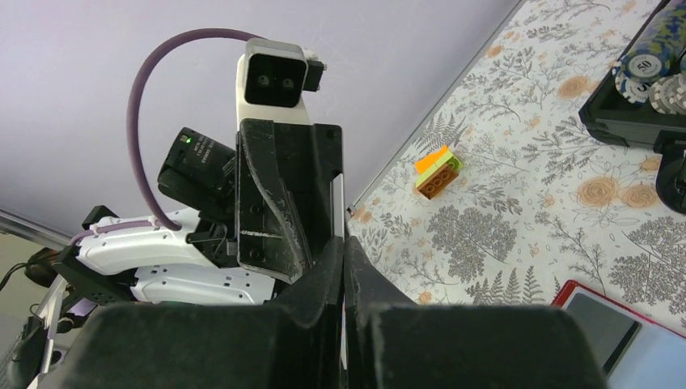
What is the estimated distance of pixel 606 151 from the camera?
40.5 cm

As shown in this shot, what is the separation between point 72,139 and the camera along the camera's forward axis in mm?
629

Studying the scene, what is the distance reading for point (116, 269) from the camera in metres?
0.445

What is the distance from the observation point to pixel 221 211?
0.327 meters

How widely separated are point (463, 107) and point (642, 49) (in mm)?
317

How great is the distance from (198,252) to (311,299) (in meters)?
0.342

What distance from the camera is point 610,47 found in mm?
476

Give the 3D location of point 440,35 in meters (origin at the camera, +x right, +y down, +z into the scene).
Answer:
(0.204, -0.353, 0.754)

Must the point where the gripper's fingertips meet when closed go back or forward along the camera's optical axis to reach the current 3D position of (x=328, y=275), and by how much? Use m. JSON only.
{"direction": "back", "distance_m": 0.053}

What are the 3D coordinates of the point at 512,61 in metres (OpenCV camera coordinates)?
(0.294, -0.241, 0.615)

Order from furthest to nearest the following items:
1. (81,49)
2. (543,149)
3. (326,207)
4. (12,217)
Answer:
1. (12,217)
2. (81,49)
3. (543,149)
4. (326,207)

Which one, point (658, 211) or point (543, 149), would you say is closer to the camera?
point (658, 211)

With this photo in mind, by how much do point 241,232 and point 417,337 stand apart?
0.675 ft

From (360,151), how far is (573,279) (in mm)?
534

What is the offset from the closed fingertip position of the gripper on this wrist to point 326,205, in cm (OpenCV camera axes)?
(-1.2, -1.4, 7.1)

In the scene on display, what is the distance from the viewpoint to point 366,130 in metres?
0.797

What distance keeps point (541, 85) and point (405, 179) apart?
27.1 cm

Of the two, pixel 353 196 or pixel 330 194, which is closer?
pixel 330 194

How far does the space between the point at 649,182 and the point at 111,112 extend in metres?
0.800

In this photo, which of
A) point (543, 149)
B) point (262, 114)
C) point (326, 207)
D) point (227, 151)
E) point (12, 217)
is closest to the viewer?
point (326, 207)

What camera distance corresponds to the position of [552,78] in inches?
20.71

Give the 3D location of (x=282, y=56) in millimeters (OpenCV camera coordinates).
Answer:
(-44, -99, 244)

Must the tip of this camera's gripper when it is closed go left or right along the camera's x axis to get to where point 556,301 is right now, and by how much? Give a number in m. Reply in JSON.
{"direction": "right", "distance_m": 0.218}

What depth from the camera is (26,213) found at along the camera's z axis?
657 mm

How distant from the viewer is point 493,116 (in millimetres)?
581

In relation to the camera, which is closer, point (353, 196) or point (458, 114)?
point (458, 114)

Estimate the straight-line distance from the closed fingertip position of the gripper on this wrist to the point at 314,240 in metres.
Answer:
0.067
